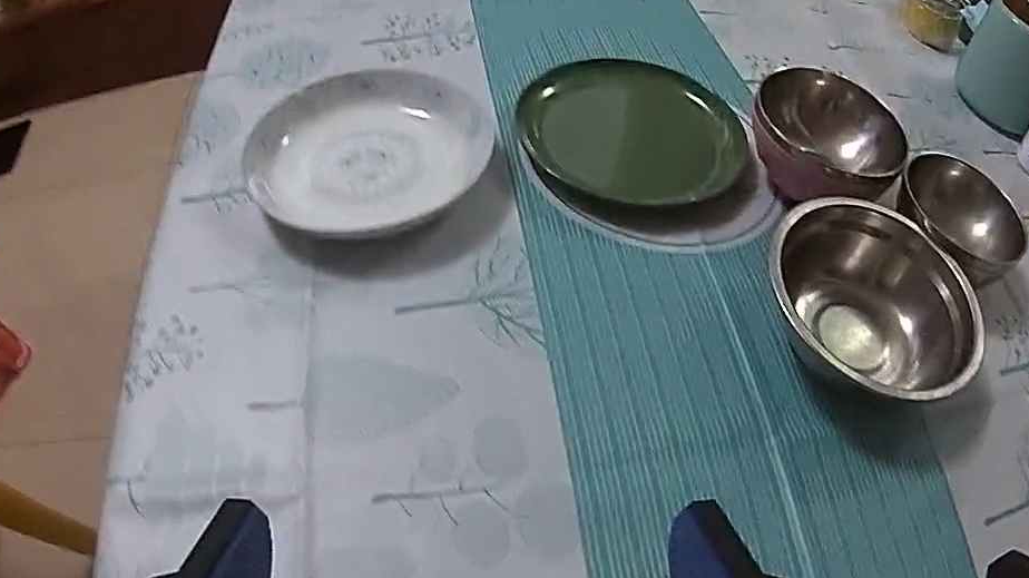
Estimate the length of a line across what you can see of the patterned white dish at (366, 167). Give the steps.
Actual span ~ 18.0 cm
Opposite edges: (242, 162), (495, 147)
Span in the image = sqrt((495 - 242)**2 + (162 - 147)**2) = 253 px
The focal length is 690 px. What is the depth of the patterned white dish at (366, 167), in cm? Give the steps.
Distance from the camera = focal length * actual span / span in the image = 690 * 18.0 / 253 = 49.1 cm
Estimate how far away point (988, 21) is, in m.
0.485
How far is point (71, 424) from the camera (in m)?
1.214
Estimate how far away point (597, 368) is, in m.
0.384
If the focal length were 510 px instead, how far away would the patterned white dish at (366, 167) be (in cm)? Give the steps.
Distance from the camera = focal length * actual span / span in the image = 510 * 18.0 / 253 = 36.3 cm
